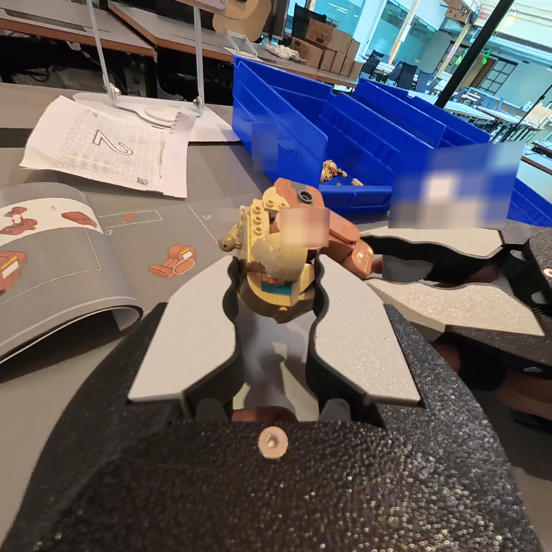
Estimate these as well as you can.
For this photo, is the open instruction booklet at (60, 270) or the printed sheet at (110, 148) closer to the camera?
The open instruction booklet.

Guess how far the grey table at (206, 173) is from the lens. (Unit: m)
0.337 metres.

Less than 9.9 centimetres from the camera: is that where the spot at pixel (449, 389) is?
Yep.

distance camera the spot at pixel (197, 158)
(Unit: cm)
35.8 centimetres.

